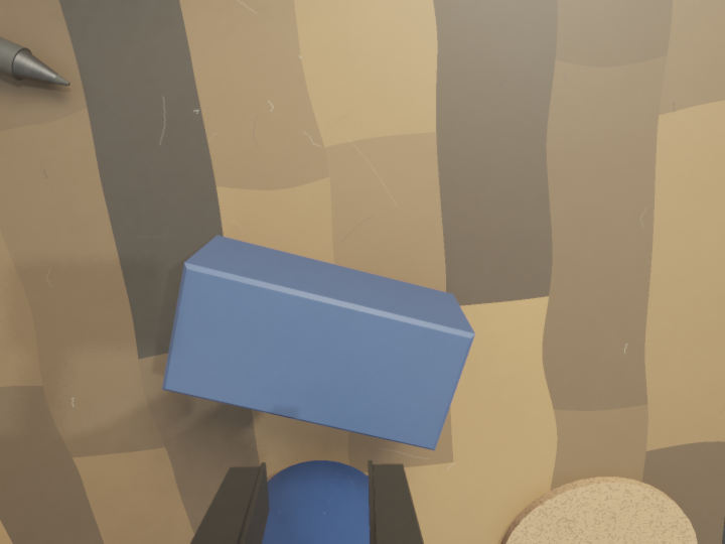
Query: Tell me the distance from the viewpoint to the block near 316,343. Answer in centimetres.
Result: 16 centimeters
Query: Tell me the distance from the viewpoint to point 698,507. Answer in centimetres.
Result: 23 centimeters
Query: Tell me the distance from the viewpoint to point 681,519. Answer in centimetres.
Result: 23 centimeters
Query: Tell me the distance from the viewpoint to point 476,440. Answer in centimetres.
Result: 22 centimeters
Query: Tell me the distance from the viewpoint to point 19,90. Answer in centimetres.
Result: 18 centimeters
